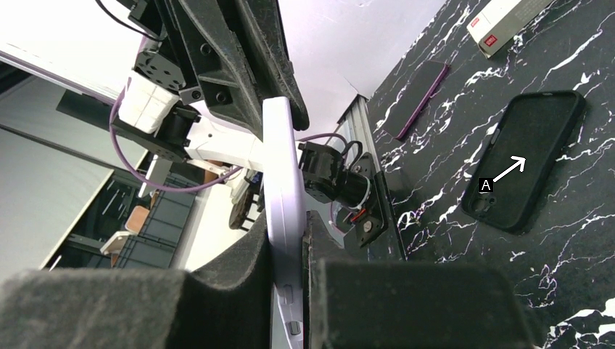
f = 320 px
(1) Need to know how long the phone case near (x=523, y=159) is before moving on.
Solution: 156 mm
